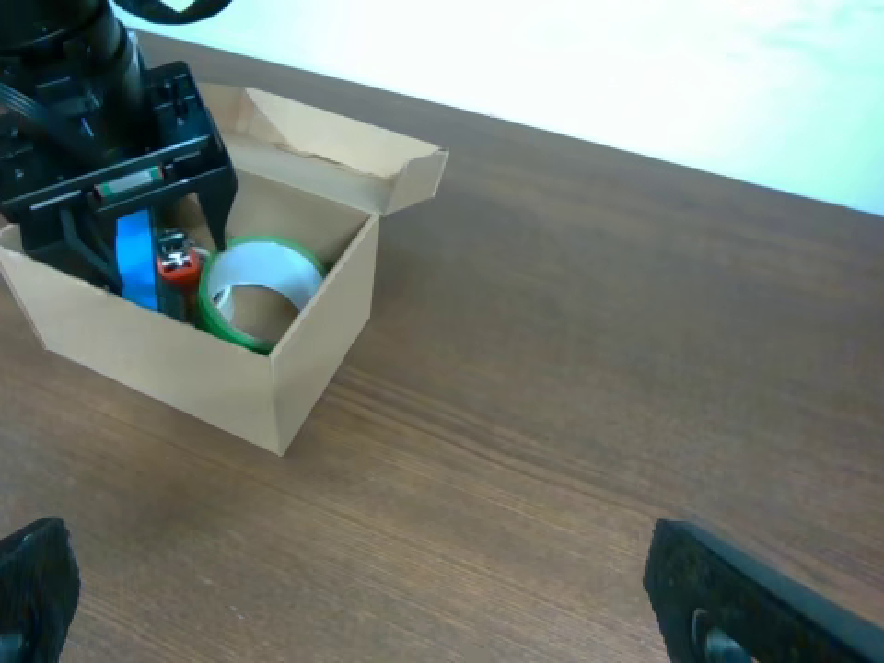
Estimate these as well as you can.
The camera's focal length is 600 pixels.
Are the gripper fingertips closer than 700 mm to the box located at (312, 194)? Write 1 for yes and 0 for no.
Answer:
1
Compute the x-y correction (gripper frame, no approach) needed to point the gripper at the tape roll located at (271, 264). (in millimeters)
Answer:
It's 69 mm to the left and 61 mm down.
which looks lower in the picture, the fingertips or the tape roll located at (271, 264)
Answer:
The fingertips are lower in the picture.
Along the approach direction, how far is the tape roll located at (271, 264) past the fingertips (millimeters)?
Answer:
328 mm from the fingertips.
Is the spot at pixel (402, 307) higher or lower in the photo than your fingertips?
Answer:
The spot at pixel (402, 307) is higher in the photo.
